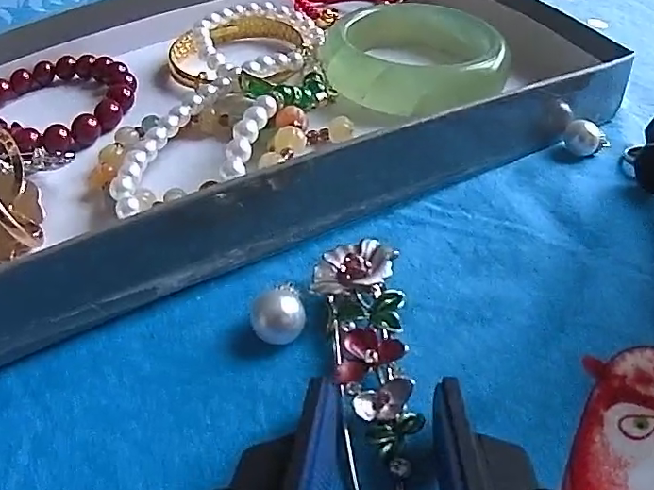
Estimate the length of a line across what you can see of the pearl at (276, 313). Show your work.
Physical size ≈ 1.4 cm
Endpoints: (268, 288), (287, 344)
Size in pixels = √((287 - 268)² + (344 - 288)²) = 59 px
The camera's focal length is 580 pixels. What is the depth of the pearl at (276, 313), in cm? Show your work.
Depth = focal length × physical size / size in pixels = 580 × 1.4 / 59 = 13.8 cm
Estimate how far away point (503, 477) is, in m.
0.087
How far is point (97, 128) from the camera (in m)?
0.196
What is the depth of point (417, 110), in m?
0.213
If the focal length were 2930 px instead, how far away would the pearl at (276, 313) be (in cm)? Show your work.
Depth = focal length × physical size / size in pixels = 2930 × 1.4 / 59 = 69.5 cm
